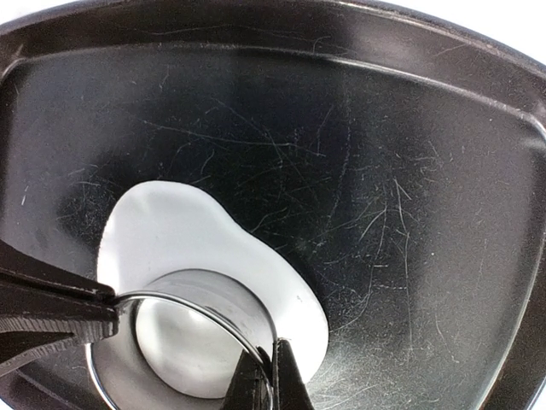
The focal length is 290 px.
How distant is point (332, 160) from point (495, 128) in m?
0.07

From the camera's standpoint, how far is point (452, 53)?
84 mm

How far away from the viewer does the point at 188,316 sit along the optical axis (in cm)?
10.9

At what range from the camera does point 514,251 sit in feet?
0.32

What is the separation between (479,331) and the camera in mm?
102

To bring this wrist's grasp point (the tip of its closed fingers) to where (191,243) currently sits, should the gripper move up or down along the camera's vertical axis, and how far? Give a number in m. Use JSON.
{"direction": "up", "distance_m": 0.038}

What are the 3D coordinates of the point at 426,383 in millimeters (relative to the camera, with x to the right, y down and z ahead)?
(75, 84, 106)

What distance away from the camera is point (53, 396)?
132mm

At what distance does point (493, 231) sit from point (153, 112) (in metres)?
0.15

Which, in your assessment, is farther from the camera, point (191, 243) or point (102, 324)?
point (191, 243)

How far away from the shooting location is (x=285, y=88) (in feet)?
0.34

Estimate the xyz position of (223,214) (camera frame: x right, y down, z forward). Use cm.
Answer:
(-1.6, 0.3, 10.8)

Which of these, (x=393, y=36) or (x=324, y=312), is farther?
(x=324, y=312)

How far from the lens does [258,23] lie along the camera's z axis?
90 mm

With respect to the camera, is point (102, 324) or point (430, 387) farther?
point (430, 387)

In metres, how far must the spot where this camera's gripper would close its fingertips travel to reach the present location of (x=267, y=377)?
0.01

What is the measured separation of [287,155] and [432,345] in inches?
4.04

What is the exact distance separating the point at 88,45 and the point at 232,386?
15.1 centimetres

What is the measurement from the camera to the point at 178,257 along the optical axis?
110 millimetres

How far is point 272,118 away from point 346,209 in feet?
0.14

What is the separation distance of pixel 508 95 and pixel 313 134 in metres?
0.09

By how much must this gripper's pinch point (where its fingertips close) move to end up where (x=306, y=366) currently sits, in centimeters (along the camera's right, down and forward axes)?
(1.7, 1.4, 1.5)

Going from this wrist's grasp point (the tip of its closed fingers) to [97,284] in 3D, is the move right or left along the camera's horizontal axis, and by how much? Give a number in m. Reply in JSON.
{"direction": "left", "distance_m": 0.056}

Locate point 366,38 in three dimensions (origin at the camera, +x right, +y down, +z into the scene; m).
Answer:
(0.036, -0.060, 0.090)

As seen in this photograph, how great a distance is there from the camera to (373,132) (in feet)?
0.33
